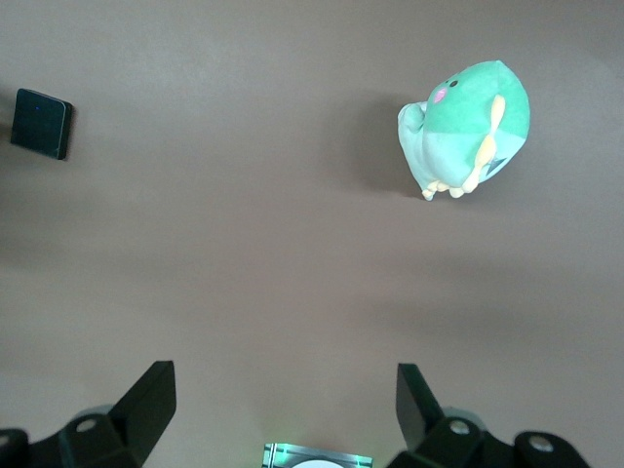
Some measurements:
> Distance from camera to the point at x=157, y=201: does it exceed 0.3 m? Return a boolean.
True
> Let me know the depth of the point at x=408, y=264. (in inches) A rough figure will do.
Around 23 in.
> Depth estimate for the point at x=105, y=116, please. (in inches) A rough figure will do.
Around 22 in.
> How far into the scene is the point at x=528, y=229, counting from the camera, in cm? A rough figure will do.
Around 56 cm.
